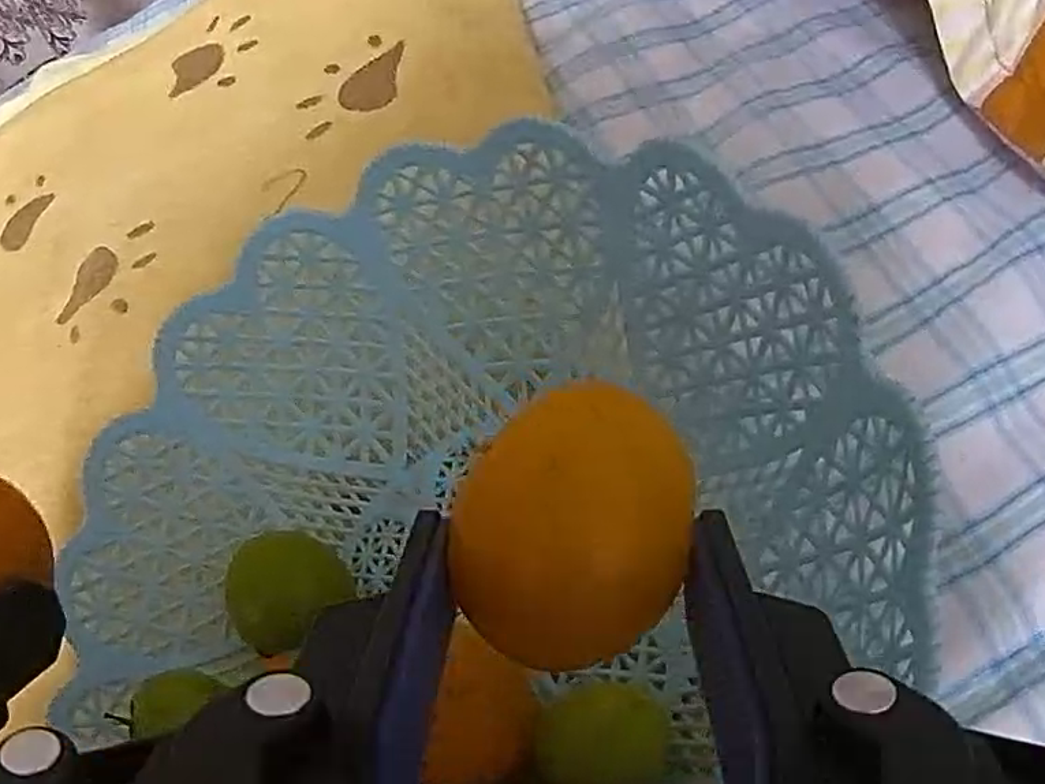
**Does the width of the smooth oval orange fruit seen at (x=575, y=507) exceed 7 centimetres? Answer in JSON.**
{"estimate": false}

**Going by the photo, to move the smooth oval orange fruit seen at (x=575, y=507) to where the light blue lattice basket seen at (x=325, y=396) is, would you go right or left? Answer in JSON.**
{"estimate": "left"}

**If the smooth oval orange fruit seen at (x=575, y=507) stays put, does the light blue lattice basket seen at (x=325, y=396) need a nudge closer to the camera or farther from the camera to meet it? Answer in JSON.**
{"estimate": "closer"}

